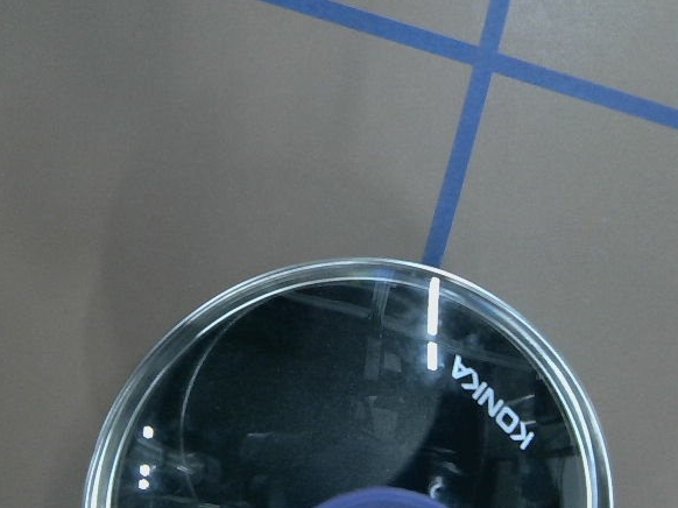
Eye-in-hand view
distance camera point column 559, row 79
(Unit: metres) 0.273 m.
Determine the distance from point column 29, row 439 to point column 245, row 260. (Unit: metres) 0.132 m.
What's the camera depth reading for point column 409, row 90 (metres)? 0.267 m.
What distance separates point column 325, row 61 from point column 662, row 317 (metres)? 0.216 m.
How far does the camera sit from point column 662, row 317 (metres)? 0.278 m.
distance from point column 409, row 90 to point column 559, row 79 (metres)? 0.077 m.
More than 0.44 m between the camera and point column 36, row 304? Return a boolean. False
